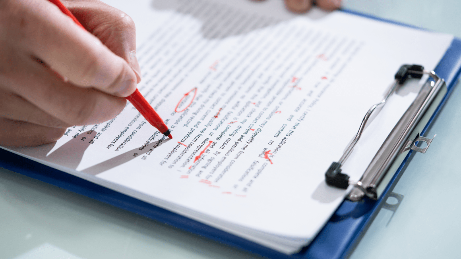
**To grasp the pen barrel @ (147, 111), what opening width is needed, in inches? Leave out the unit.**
0.4

